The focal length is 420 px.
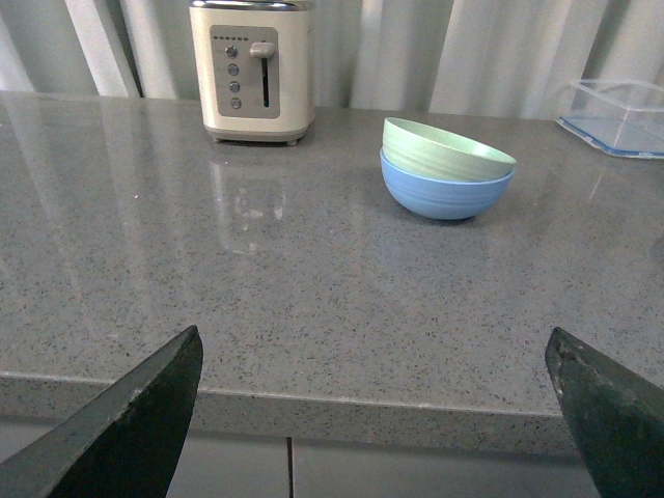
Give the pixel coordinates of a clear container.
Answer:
[621,116]

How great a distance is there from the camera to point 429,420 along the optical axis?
0.239 meters

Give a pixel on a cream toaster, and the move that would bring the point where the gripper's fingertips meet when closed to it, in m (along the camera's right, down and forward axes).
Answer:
(251,70), offset (-0.110, -0.255, 0.417)

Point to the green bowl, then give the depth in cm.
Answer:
(445, 153), 36.7 cm

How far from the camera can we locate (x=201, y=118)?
701mm

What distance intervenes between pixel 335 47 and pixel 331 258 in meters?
0.560

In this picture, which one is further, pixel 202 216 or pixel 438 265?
pixel 202 216

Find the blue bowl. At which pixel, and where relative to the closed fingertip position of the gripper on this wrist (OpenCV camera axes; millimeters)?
[445,193], offset (94, -77, 274)

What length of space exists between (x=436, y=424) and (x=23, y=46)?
3.202 ft

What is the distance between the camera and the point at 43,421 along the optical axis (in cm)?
26.0

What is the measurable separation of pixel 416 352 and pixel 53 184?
1.461 feet

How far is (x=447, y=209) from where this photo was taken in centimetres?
39.2

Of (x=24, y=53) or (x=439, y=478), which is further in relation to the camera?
(x=24, y=53)

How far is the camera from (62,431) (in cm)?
6.5

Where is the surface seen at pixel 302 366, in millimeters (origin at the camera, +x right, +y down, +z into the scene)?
(-18, 69, 255)

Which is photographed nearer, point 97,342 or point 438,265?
point 97,342

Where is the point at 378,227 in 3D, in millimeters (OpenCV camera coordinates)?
(45, -27, 404)

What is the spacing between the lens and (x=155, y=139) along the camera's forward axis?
0.607 metres

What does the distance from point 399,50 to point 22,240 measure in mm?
649

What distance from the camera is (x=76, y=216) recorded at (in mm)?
404

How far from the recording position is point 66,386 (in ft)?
0.793
